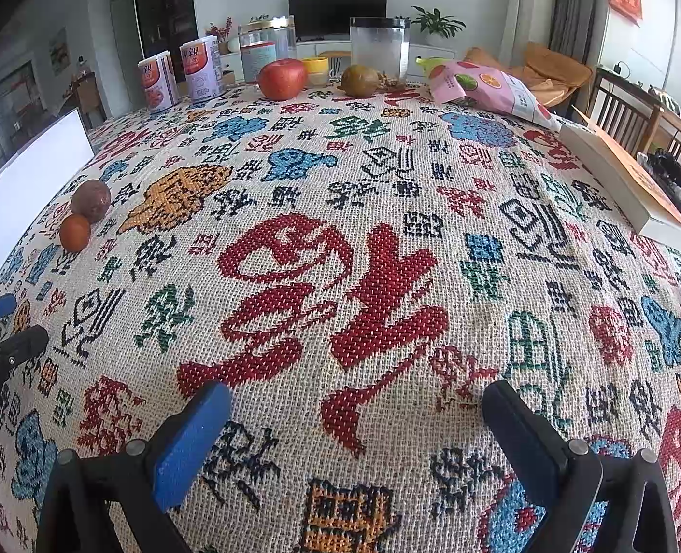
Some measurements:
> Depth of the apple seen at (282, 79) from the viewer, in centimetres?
31.9 cm.
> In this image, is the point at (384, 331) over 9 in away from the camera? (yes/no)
No.
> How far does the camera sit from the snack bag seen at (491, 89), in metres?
0.294 m.
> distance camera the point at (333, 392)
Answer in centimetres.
10.8 cm.
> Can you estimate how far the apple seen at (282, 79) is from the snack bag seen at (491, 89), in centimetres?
26.9 cm.
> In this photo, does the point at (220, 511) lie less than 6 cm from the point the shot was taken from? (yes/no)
No.
